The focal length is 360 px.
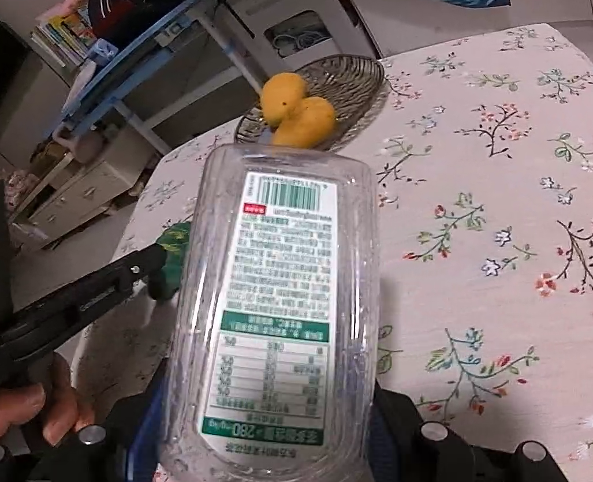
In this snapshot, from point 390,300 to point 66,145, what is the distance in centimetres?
167.8

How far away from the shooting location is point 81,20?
1.055m

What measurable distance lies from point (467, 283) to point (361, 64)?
0.773 feet

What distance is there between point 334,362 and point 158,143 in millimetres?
1611

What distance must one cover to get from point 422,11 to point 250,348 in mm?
1112

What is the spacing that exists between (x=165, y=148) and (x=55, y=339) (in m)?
1.554

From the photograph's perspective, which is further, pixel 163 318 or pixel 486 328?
pixel 163 318

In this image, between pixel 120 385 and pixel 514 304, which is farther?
pixel 120 385

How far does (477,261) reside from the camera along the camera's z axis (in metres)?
0.158

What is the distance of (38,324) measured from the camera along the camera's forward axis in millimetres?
134

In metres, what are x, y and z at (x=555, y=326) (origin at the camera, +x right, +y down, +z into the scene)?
(0.111, 0.032, 0.118)

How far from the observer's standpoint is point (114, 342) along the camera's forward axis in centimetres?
27.2

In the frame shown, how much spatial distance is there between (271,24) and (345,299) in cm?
112.6

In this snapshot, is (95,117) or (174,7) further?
(95,117)

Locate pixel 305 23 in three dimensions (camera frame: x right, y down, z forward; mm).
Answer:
(45, -691, 976)

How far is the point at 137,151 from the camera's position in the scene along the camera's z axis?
4.942 ft

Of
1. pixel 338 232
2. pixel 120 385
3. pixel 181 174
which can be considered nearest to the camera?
pixel 338 232

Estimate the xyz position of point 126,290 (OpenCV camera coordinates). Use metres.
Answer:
(-0.092, 0.025, 0.175)

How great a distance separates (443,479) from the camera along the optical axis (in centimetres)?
5.6

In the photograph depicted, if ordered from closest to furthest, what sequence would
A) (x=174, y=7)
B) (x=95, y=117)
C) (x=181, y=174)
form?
(x=181, y=174) → (x=174, y=7) → (x=95, y=117)

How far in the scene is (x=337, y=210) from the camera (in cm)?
11.3

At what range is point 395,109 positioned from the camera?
0.851 feet

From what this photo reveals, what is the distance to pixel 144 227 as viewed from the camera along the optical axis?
357 millimetres
